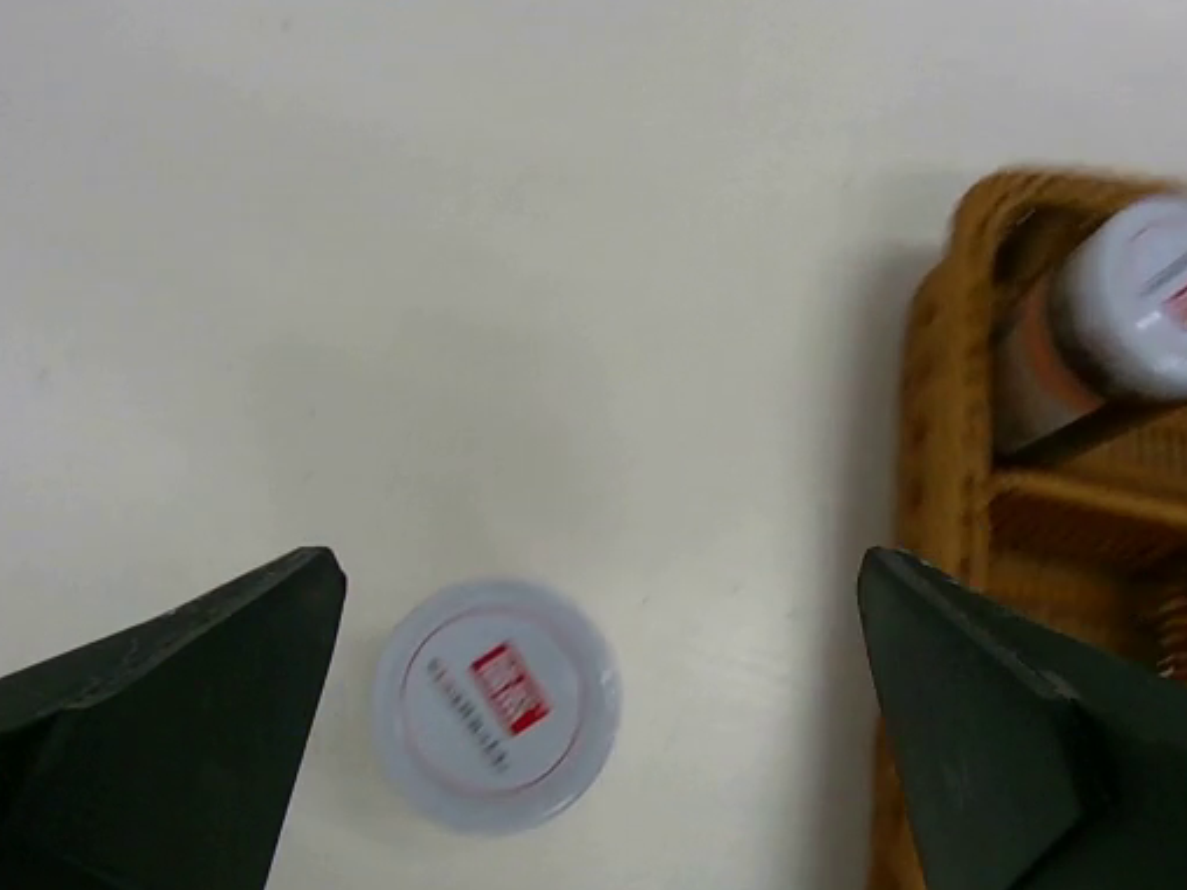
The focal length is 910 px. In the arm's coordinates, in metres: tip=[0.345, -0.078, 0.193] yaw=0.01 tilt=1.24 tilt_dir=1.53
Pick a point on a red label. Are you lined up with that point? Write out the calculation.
Red label: at (498, 671)
Going straight down, the gripper lands at: (560, 652)
Offset right in the picture ≈ -0.015 m
Offset up in the picture ≈ -0.005 m
Picture right, in the arm's axes = (cos(yaw), sin(yaw)) = (cos(0.01), sin(0.01)) = (1.000, 0.010)
Picture up, in the arm's axes = (-sin(yaw), cos(yaw)) = (-0.010, 1.000)
Move = offset right * picture right + offset up * picture up = -0.015 * (1.000, 0.010) + (-0.005) * (-0.010, 1.000) = (-0.015, -0.005) m
Goal = tip + move = (0.345, -0.078) + (-0.015, -0.005) = (0.330, -0.083) m
Distance to move = sqrt((-0.015)^2 + (-0.005)^2) = 0.016 m
Lined up (within 0.02 m)? 0.016 < 0.02, so yes
